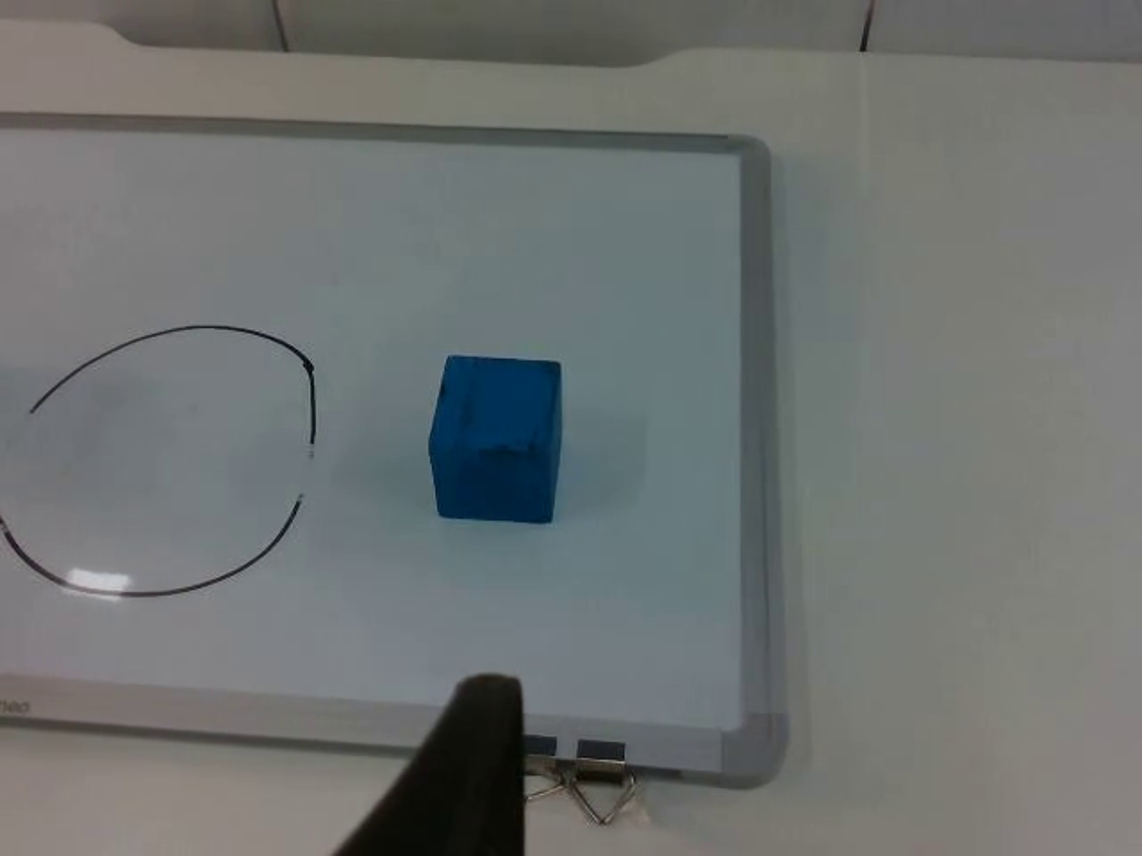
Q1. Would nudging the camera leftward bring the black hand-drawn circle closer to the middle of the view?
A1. yes

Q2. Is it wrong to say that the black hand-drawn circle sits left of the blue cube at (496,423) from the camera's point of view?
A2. no

